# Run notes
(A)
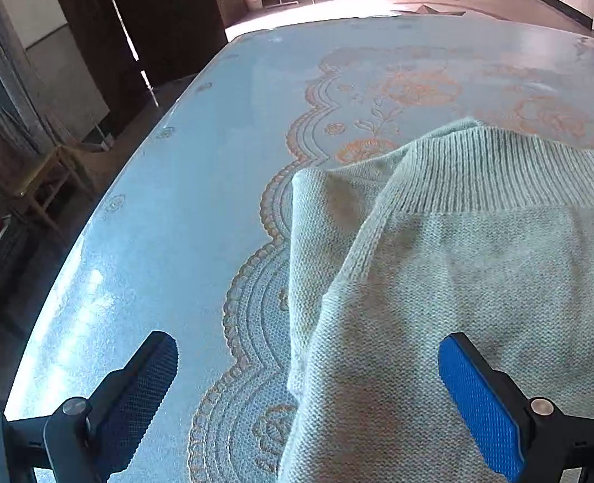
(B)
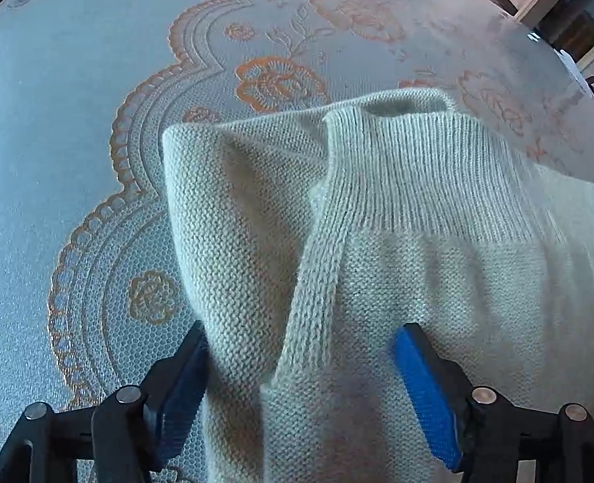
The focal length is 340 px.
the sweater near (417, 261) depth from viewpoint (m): 0.124
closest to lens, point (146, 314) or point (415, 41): point (146, 314)
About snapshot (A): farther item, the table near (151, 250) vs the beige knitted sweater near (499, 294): table
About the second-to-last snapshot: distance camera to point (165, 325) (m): 0.195
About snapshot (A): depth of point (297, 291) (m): 0.172
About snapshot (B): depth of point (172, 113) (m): 0.143
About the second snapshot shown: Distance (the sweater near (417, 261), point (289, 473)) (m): 0.088
